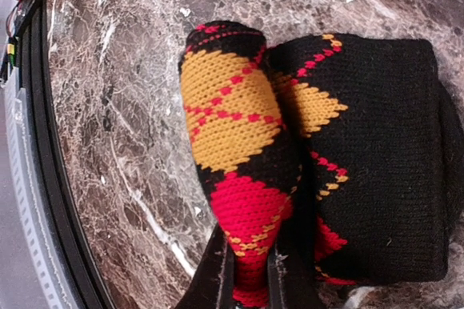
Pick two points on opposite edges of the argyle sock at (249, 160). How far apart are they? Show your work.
Real size ≈ 2.7 cm
Opposite edges: (198, 175), (294, 148)
Apparent size = sqrt((294 - 198)^2 + (175 - 148)^2) = 100 px
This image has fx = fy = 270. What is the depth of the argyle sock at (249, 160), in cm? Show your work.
Depth = focal length * real size / apparent size = 270 * 2.7 / 100 = 7.3 cm
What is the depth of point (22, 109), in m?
0.213
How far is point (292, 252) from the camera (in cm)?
6.0
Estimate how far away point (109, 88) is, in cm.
14.8
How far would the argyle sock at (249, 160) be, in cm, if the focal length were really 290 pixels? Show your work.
Depth = focal length * real size / apparent size = 290 * 2.7 / 100 = 7.8 cm
